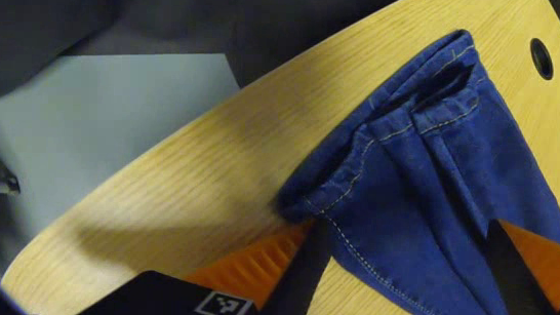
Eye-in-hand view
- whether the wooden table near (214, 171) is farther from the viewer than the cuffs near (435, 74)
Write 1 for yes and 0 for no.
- 0
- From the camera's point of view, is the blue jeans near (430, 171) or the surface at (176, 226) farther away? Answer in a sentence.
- Comparing the surface at (176, 226) with the blue jeans near (430, 171), the object at greater depth is the blue jeans near (430, 171).
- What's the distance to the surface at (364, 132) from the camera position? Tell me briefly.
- The surface at (364, 132) is at a depth of 18.2 cm.
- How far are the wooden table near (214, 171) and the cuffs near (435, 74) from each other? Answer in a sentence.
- The distance of the wooden table near (214, 171) from the cuffs near (435, 74) is about 16.8 cm.
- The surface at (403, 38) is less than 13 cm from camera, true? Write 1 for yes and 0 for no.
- 0
